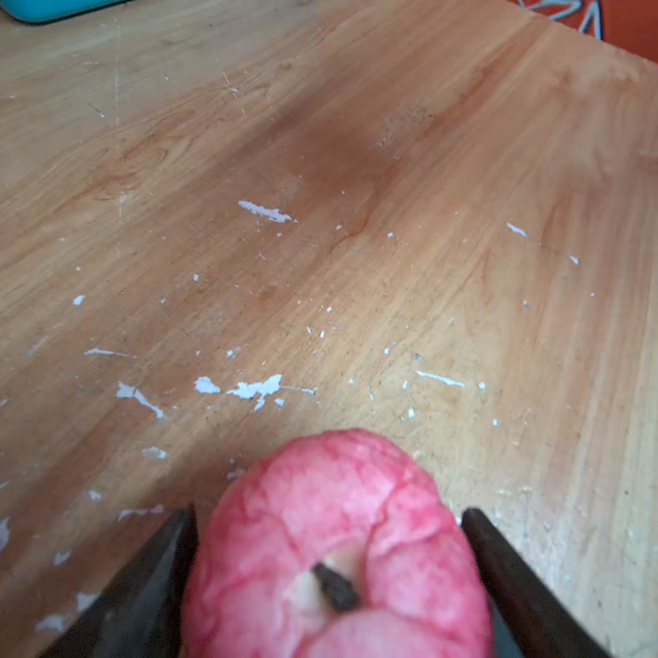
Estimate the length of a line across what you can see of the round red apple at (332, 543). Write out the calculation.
True size ≈ 5.0 cm
Opposite edges: (200, 543), (467, 543)
Size in the image = 467 − 200 = 267 px
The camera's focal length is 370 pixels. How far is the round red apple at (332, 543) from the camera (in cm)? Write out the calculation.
Depth = focal length × true size / size in the image = 370 × 5.0 / 267 = 6.9 cm
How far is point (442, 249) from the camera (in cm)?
19.3
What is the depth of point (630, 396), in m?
0.164
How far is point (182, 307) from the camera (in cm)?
15.6
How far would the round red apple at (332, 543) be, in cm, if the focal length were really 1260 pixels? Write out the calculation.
Depth = focal length × true size / size in the image = 1260 × 5.0 / 267 = 23.6 cm
